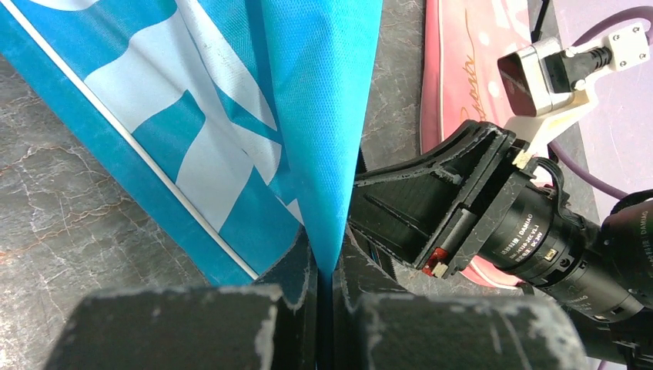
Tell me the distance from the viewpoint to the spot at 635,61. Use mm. Roughly 171mm from the viewpoint.
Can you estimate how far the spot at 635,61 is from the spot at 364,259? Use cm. Around 18.6cm, point to point.
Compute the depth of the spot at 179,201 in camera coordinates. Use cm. Depth: 18.4cm.
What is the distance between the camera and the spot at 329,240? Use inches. Roughly 4.0in.
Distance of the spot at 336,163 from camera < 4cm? No
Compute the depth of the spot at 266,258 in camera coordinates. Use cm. Approximately 19.9cm.
